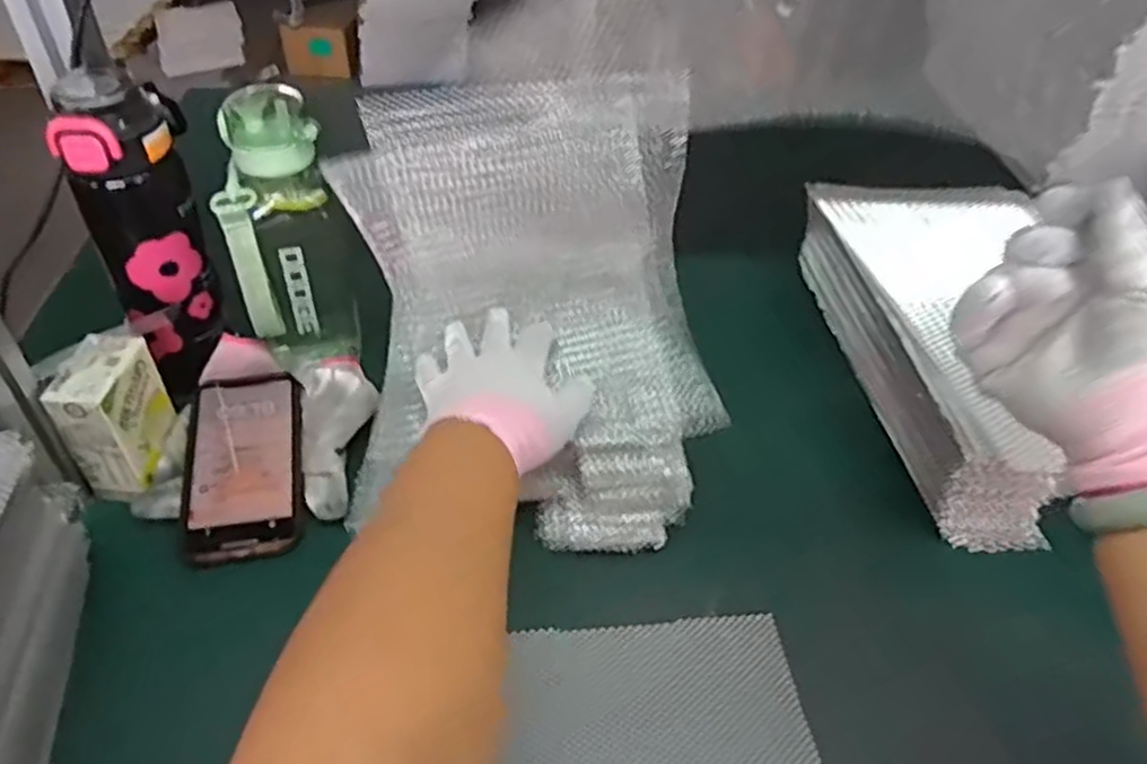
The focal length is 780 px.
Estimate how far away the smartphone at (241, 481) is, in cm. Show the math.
Opposite edges: (241, 378), (241, 561)
Actual span across the line of sight ≈ 13.9 cm
Span in the image = 561 - 378 = 183 px
Depth = focal length * actual span / span in the image = 780 * 13.9 / 183 = 59.2 cm
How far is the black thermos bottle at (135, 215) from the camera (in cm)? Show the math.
Opposite edges: (58, 80), (198, 385)
Actual span across the line of sight ≈ 25.0 cm
Span in the image = sqrt((198 - 58)^2 + (385 - 80)^2) = 336 px
Depth = focal length * actual span / span in the image = 780 * 25.0 / 336 = 58.0 cm
